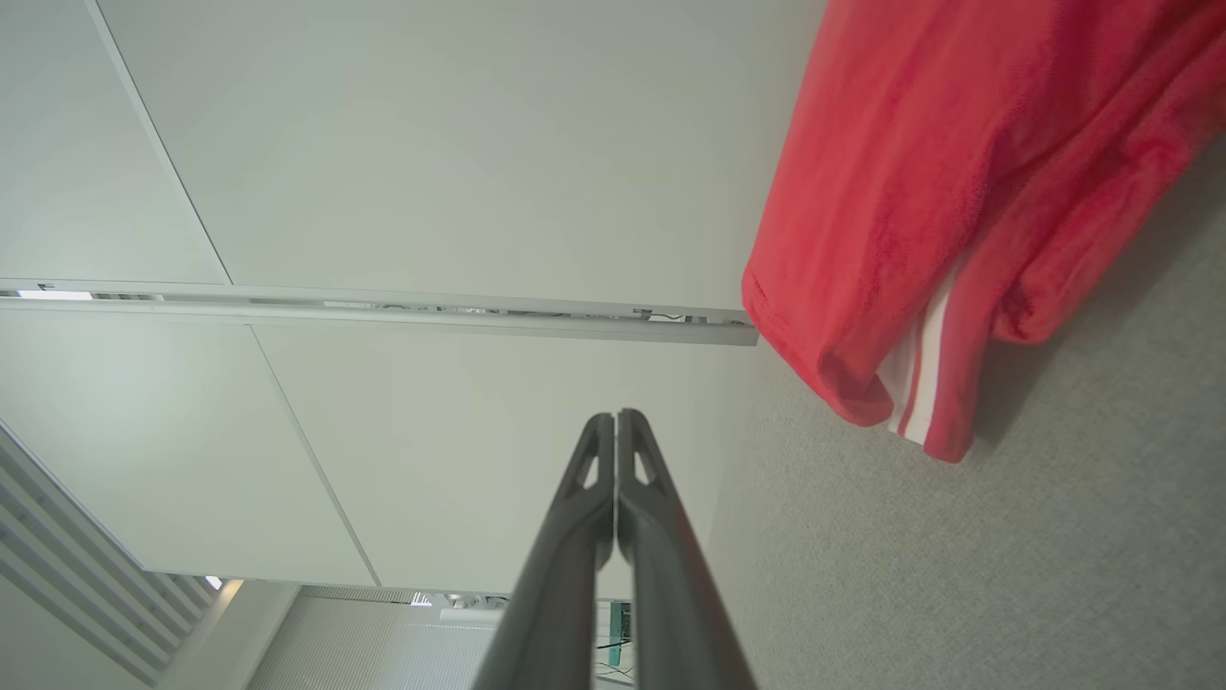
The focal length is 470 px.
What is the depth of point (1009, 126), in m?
0.151
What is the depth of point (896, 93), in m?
0.186
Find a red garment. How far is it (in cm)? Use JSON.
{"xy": [1002, 118], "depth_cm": 15.1}
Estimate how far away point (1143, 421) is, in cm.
13.3
